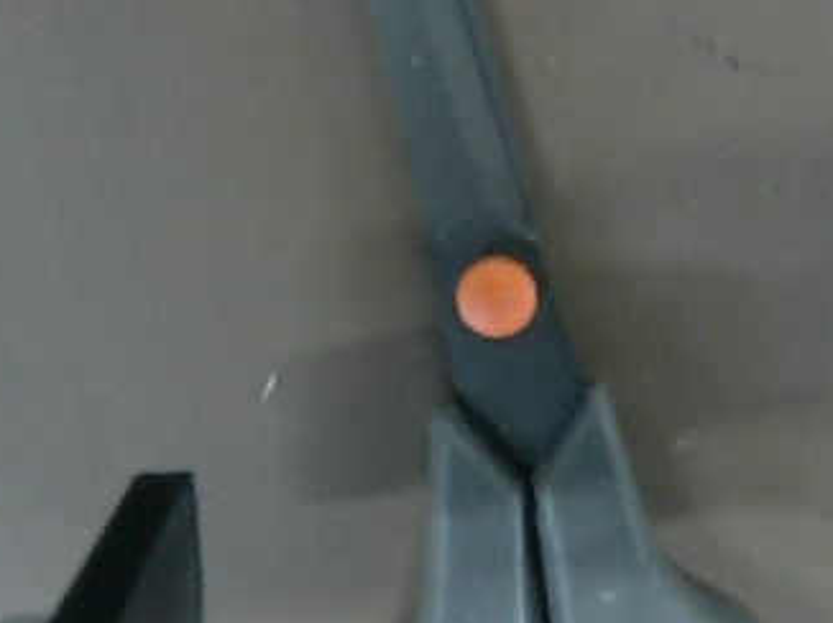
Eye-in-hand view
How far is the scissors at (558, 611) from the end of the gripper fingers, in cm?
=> 0.8
